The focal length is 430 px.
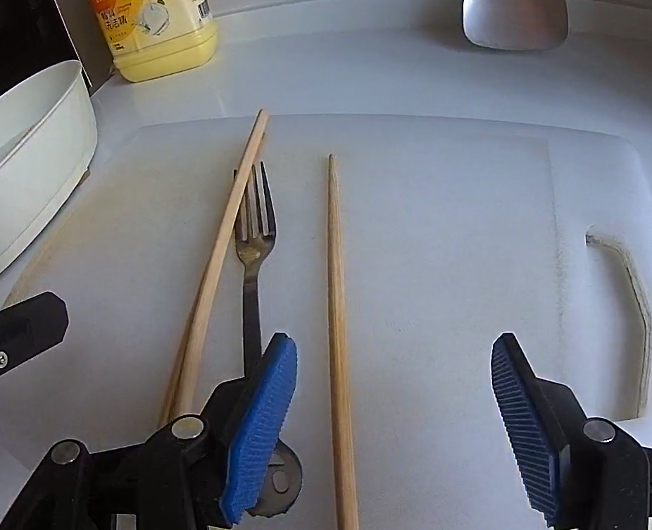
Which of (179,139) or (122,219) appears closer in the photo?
(122,219)

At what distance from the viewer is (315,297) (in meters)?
0.192

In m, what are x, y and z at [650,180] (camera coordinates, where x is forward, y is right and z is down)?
(0.203, 0.193, -0.050)

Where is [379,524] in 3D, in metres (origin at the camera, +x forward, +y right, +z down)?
(0.127, 0.015, 0.088)

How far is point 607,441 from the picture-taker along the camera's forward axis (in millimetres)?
63

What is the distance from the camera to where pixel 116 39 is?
16.51 inches

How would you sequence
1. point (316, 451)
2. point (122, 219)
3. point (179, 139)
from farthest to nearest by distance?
point (179, 139)
point (122, 219)
point (316, 451)

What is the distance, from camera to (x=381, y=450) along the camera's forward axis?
0.144 meters

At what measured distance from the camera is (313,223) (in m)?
0.223

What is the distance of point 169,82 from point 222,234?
1.064ft

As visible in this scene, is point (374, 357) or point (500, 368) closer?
point (500, 368)

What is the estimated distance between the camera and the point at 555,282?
0.556 ft

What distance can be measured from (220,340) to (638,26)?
0.481 meters

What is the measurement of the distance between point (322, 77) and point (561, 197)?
23.8cm

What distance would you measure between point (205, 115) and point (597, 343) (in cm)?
34.3

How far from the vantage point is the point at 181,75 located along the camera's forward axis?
17.61 inches

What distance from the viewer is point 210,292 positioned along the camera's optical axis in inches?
7.69
